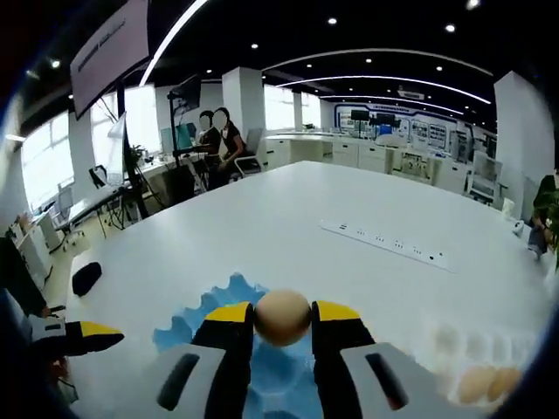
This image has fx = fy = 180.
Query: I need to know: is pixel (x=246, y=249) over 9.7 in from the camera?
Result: yes
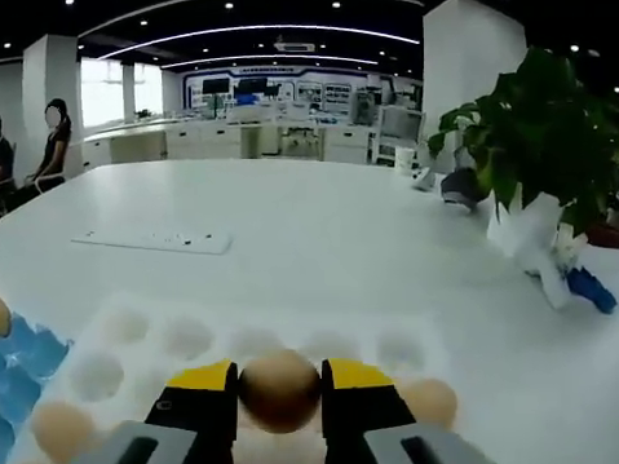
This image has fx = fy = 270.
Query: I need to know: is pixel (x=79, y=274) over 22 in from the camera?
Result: no
